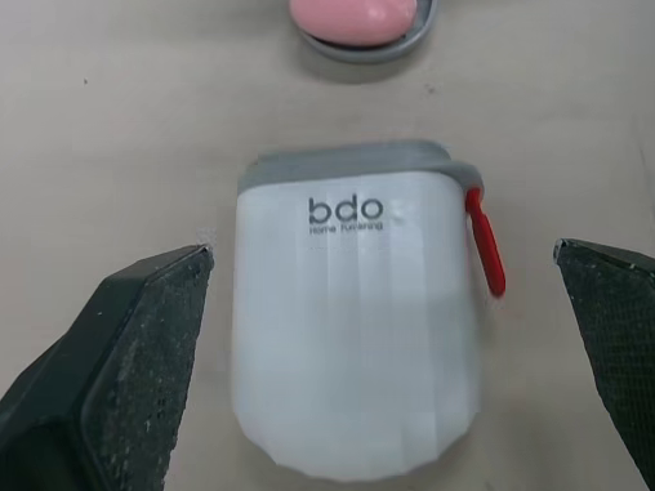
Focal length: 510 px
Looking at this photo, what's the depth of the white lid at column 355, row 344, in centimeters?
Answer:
11.7
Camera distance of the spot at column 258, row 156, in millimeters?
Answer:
188
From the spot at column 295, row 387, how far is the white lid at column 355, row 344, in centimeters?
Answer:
1.6
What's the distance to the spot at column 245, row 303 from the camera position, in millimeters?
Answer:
128
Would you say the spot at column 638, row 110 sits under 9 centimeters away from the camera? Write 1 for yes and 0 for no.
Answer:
0
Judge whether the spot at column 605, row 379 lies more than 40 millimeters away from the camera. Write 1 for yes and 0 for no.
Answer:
1
